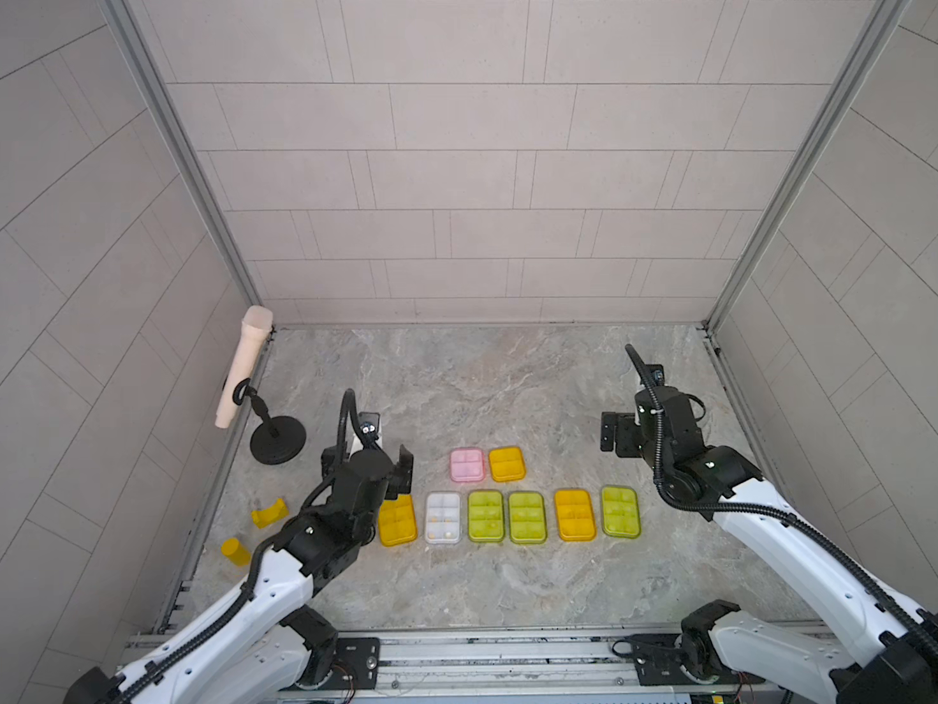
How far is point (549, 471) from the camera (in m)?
0.967
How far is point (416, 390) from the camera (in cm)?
109.9
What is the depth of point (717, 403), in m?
1.072
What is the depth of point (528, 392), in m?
1.100
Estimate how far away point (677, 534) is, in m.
0.883
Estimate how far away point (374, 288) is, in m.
1.174
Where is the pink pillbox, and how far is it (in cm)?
(467, 464), 95.6 cm
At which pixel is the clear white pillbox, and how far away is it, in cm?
(442, 513), 89.7 cm
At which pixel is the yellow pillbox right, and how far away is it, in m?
(576, 521), 0.883 m
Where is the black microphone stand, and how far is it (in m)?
(274, 435), 0.991 m
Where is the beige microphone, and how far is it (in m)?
(256, 327), 0.798 m
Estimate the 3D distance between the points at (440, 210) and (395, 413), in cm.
45.6
